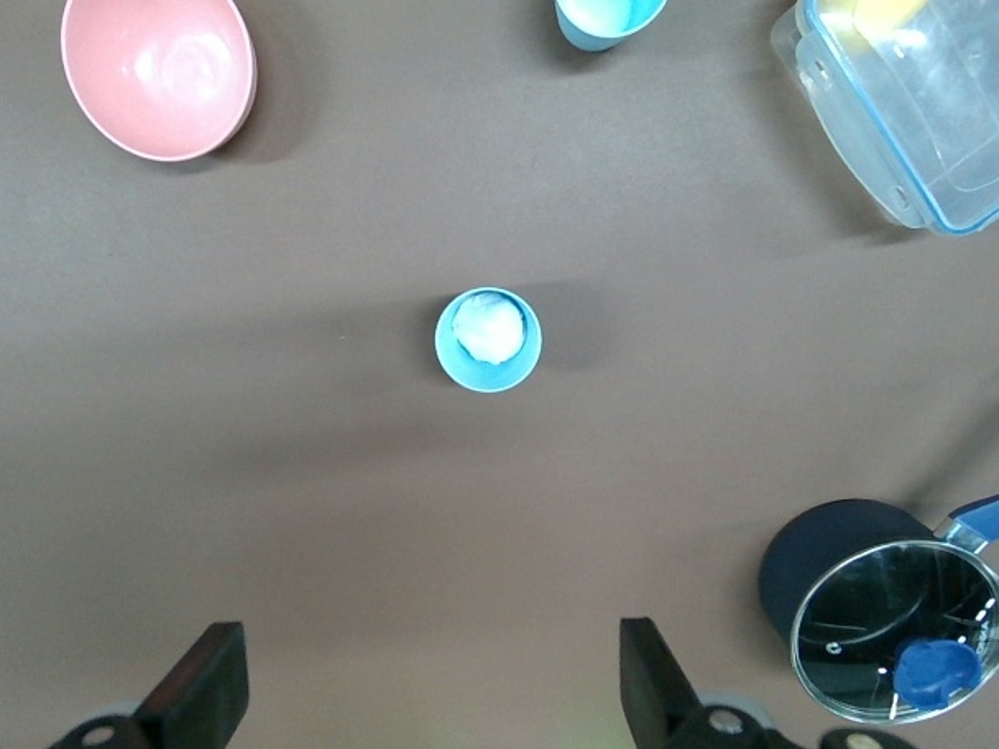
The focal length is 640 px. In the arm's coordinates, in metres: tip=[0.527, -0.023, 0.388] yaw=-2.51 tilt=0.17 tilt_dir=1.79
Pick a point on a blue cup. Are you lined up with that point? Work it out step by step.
Blue cup: at (482, 376)
Where the gripper would land: (489, 348)
Offset right in the image ~ -0.006 m
Offset up in the image ~ -0.022 m
Image right, in the arm's axes = (cos(yaw), sin(yaw)) = (cos(-2.51), sin(-2.51)) = (-0.807, -0.590)
Image up, in the arm's axes = (-sin(yaw), cos(yaw)) = (0.590, -0.807)
Move = offset right * image right + offset up * image up = -0.006 * (-0.807, -0.590) + (-0.022) * (0.590, -0.807) = (-0.008, 0.021) m
New position = tip + move = (0.527, -0.023) + (-0.008, 0.021) = (0.519, -0.002) m
Distance to move = sqrt((-0.008)**2 + 0.021**2) = 0.022 m
Lined up (within 0.02 m)? 0.022 >= 0.02, so no
